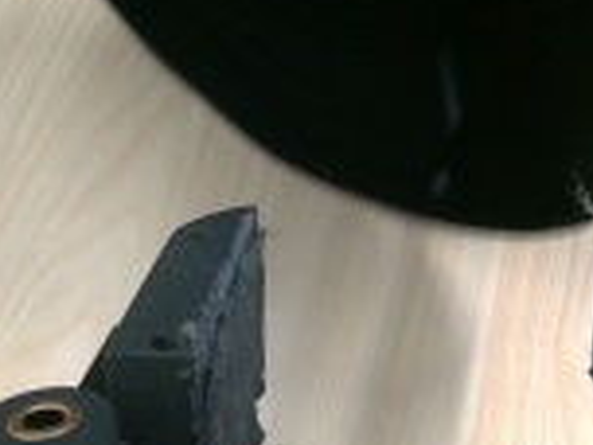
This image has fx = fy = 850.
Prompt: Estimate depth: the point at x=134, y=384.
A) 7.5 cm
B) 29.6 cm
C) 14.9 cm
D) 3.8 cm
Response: A

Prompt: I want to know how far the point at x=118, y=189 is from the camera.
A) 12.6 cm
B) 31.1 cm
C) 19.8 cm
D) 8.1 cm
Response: B

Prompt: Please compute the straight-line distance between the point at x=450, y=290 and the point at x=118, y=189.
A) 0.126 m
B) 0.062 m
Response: A

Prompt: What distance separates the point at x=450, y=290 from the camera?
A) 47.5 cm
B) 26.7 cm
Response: B

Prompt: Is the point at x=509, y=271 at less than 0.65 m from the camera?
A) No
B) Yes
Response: B

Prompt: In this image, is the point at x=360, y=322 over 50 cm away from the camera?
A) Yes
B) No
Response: B

